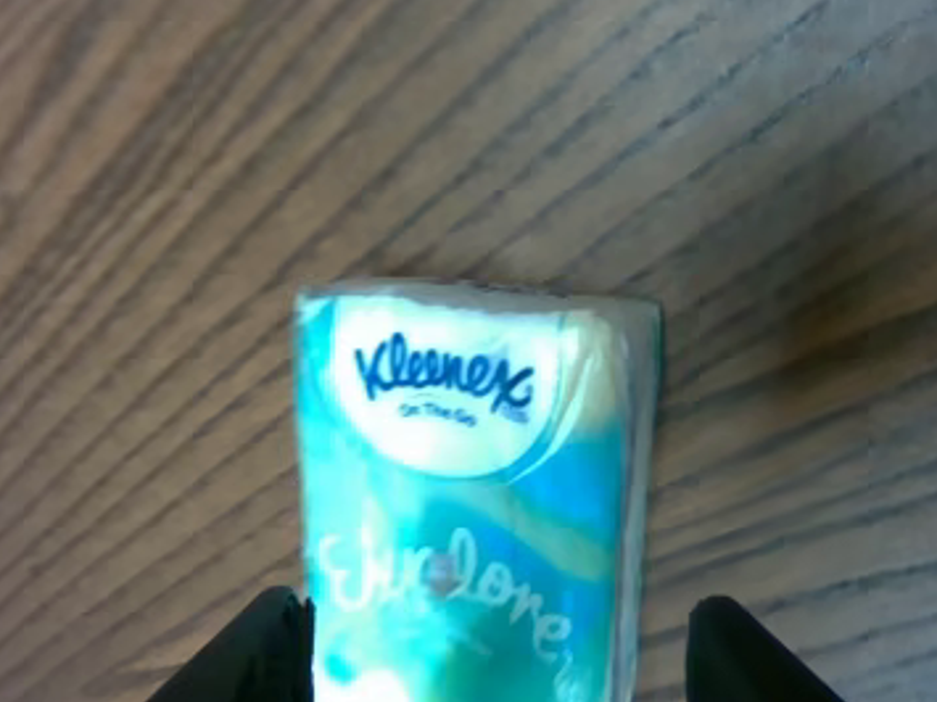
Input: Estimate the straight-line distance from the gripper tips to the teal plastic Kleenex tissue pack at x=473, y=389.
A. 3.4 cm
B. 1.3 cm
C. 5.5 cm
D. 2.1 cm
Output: A. 3.4 cm
